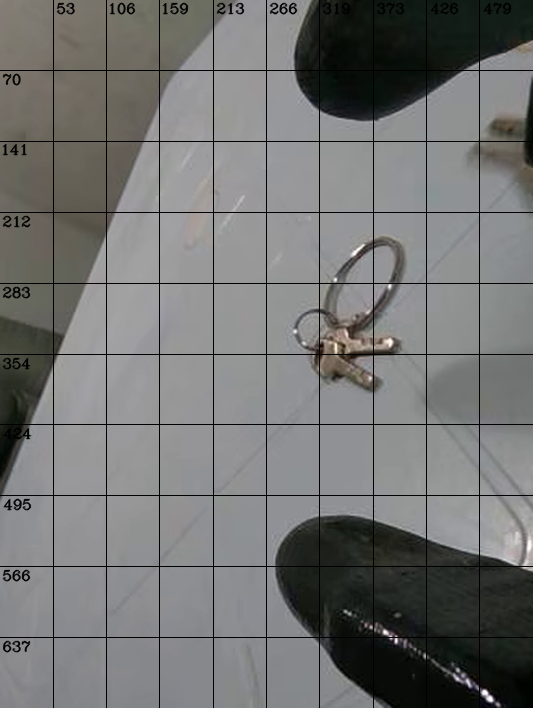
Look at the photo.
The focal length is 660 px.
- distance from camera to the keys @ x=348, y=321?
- approx. 257 mm
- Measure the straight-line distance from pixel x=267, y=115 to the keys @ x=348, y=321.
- approx. 267 mm
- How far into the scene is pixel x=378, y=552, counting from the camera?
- approx. 84 mm
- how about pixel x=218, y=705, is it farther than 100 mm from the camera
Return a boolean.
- true
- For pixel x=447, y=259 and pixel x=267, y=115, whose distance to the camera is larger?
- pixel x=267, y=115
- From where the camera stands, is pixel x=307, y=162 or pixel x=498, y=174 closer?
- pixel x=498, y=174
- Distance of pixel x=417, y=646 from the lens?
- approx. 63 mm
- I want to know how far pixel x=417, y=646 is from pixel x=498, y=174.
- approx. 190 mm
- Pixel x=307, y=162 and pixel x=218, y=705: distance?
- approx. 273 mm
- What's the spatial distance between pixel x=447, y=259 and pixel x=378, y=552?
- approx. 159 mm
